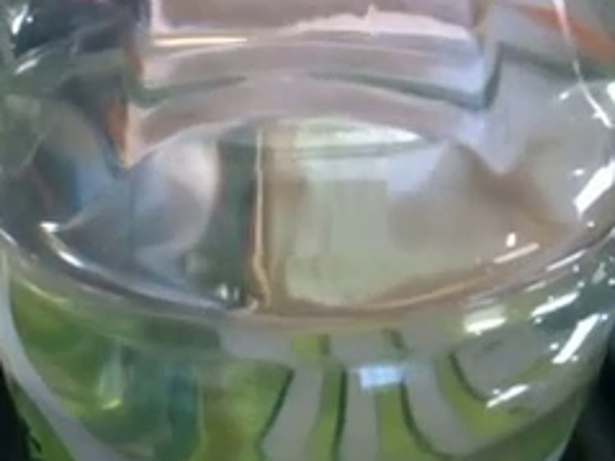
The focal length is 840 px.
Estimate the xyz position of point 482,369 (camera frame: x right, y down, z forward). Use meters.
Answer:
(0.016, 0.013, 0.077)

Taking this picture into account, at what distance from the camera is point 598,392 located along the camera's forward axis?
0.10 m

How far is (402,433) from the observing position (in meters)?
0.07

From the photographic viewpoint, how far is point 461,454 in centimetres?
7.8

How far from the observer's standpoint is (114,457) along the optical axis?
0.08m

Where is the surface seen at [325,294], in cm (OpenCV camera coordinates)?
(0.1, 0.6, 7.2)

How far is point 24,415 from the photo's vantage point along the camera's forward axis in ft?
0.28

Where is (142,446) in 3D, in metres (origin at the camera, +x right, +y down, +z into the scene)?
(-0.015, 0.020, 0.075)

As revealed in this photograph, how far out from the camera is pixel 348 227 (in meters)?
0.08

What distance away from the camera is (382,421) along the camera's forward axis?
0.07 m

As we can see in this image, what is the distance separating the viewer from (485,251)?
0.255ft

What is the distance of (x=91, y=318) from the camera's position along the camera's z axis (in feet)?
0.24
